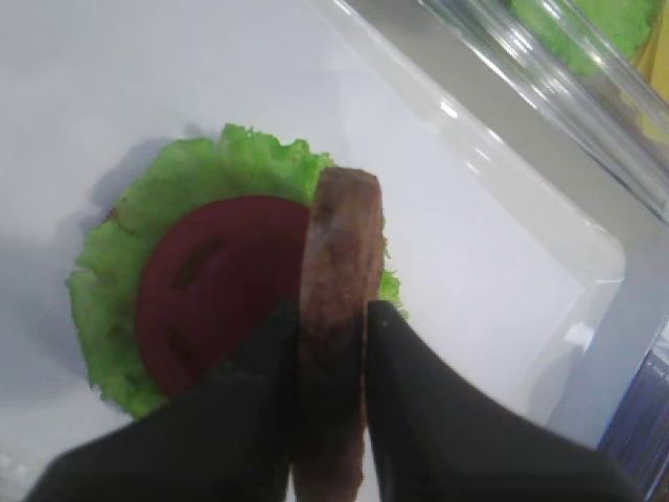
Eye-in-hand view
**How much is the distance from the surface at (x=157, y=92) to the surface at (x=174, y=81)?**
about 0.8 cm

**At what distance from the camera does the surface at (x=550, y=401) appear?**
about 25.6 cm

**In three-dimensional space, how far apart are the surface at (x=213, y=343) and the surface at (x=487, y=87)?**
about 15.2 cm

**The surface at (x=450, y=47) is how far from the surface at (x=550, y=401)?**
about 17.6 cm

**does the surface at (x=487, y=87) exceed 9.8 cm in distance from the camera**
yes

